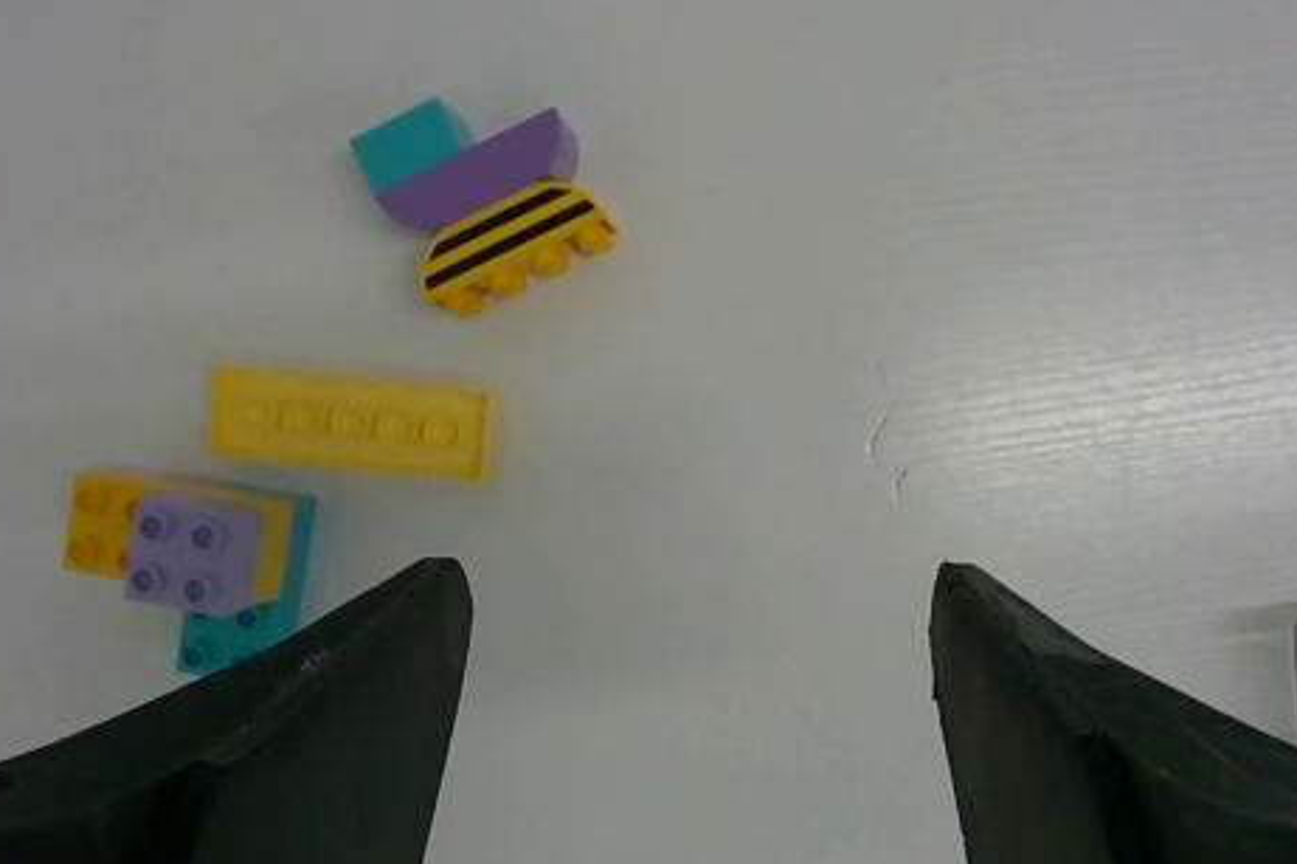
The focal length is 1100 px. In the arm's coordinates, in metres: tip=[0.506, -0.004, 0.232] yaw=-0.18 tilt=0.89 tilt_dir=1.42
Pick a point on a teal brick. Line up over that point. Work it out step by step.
Teal brick: at (426, 136)
Going straight down, the gripper lands at: (744, 508)
Error right in the image: about -0.098 m
Error up in the image: about 0.117 m
Image right, in the arm's axes = (cos(yaw), sin(yaw)) = (cos(-0.18), sin(-0.18)) = (0.984, -0.179)
Image up, in the arm's axes = (-sin(yaw), cos(yaw)) = (0.179, 0.984)
Move = error right * image right + error up * image up = -0.098 * (0.984, -0.179) + 0.117 * (0.179, 0.984) = (-0.075, 0.133) m
Goal = tip + move = (0.506, -0.004) + (-0.075, 0.133) = (0.431, 0.129) m
Distance to move = sqrt((-0.075)^2 + 0.133^2) = 0.153 m
Lined up already (within 0.02 m)? 0.153 >= 0.02, so no
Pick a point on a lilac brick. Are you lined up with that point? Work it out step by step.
Lilac brick: at (195, 555)
Going straight down, the gripper lands at: (744, 508)
Error right in the image: about -0.161 m
Error up in the image: about -0.011 m
Image right, in the arm's axes = (cos(yaw), sin(yaw)) = (cos(-0.18), sin(-0.18)) = (0.984, -0.179)
Image up, in the arm's axes = (-sin(yaw), cos(yaw)) = (0.179, 0.984)
Move = error right * image right + error up * image up = -0.161 * (0.984, -0.179) + (-0.011) * (0.179, 0.984) = (-0.160, 0.018) m
Goal = tip + move = (0.506, -0.004) + (-0.160, 0.018) = (0.346, 0.014) m
Distance to move = sqrt((-0.160)^2 + 0.018^2) = 0.161 m
Lined up (within 0.02 m)? 0.161 >= 0.02, so no
